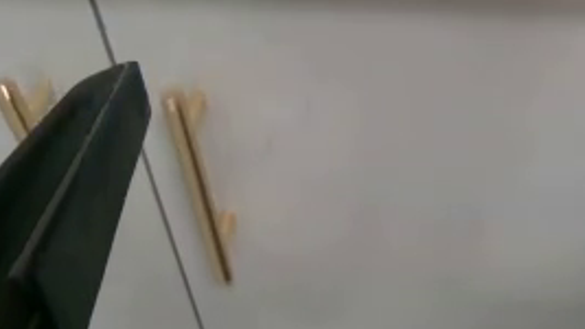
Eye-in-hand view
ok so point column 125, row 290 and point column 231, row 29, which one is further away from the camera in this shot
Point column 125, row 290.

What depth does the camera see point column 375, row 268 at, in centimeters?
44.1 cm.

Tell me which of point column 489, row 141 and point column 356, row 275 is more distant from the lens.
Point column 356, row 275.

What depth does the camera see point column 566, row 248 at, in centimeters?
40.1 cm.

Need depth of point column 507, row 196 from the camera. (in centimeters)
37.1 cm.

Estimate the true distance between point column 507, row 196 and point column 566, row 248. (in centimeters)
6.3 cm.

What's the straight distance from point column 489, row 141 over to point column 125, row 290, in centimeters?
28.3 cm.

